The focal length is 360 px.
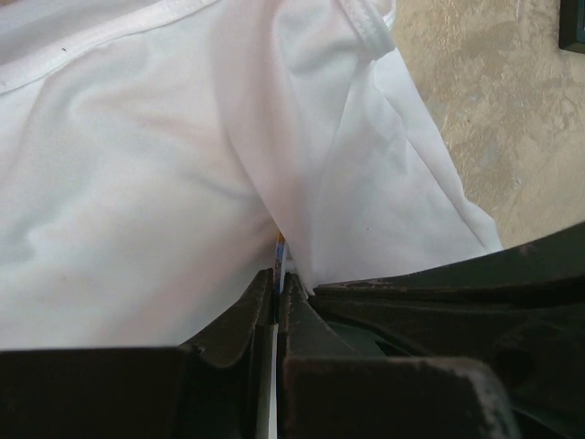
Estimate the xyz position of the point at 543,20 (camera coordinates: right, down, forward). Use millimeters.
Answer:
(139, -114, 200)

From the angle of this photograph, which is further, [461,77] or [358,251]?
[461,77]

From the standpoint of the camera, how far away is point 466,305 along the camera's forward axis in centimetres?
7.9

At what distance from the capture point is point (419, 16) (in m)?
0.178

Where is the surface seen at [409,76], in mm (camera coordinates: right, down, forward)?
(54, -71, 171)

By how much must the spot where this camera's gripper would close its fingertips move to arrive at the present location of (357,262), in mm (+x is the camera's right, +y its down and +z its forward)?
(34, -7, 7)

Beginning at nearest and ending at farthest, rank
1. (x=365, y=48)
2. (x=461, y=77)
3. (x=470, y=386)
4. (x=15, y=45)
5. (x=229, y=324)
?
1. (x=470, y=386)
2. (x=229, y=324)
3. (x=15, y=45)
4. (x=365, y=48)
5. (x=461, y=77)

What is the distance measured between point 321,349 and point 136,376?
0.048 meters

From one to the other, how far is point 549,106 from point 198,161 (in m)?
0.199

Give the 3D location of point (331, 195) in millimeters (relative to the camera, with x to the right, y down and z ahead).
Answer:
(14, -11, 152)

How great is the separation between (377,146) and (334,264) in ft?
0.185

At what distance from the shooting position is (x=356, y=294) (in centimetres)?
10.7

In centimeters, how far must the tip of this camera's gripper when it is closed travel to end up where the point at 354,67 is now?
9.8

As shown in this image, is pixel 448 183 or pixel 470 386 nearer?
pixel 470 386

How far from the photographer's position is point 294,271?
14.6cm

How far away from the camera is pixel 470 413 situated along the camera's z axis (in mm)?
30

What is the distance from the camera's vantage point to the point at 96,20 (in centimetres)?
13.0

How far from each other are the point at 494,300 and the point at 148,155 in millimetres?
123

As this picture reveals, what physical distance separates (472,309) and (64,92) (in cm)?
14.7

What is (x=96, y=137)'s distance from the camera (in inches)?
5.09

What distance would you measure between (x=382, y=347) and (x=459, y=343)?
2.4 centimetres

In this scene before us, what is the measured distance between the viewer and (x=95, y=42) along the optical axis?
130 mm

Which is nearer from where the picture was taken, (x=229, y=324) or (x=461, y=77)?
(x=229, y=324)

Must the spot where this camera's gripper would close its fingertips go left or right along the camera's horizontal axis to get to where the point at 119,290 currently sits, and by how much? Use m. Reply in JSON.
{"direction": "left", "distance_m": 0.058}

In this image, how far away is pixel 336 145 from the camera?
0.152 metres

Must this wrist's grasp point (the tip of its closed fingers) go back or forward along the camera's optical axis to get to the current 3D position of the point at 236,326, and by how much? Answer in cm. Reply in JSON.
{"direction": "back", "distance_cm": 6.0}

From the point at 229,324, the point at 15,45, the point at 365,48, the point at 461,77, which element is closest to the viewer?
the point at 229,324
